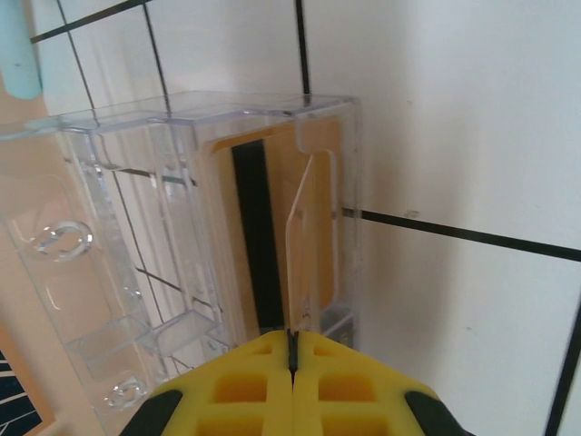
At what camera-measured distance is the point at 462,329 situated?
0.141 m

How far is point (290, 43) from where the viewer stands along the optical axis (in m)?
0.139

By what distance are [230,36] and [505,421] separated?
0.654ft

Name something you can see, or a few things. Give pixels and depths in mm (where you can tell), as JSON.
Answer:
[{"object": "gold card", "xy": [322, 236], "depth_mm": 142}, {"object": "clear box", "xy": [118, 254]}]

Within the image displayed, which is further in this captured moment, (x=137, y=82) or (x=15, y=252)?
(x=15, y=252)

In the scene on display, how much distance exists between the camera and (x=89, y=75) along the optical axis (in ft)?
0.825

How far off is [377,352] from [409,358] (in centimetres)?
1.7

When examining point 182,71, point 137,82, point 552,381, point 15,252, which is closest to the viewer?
point 552,381

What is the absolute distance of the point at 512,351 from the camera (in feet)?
0.430

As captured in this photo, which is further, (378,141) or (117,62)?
(117,62)

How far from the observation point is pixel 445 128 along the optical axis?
0.116 metres

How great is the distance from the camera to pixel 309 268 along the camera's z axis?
13.9 cm

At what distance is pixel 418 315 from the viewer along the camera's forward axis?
152 millimetres

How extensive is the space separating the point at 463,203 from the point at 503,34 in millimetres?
52

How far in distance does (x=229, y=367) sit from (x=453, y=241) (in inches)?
3.71

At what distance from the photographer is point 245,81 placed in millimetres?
162

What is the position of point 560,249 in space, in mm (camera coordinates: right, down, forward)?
(83, 9, 108)

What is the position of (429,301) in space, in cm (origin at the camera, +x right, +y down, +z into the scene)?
(5.7, 3.3, 14.5)
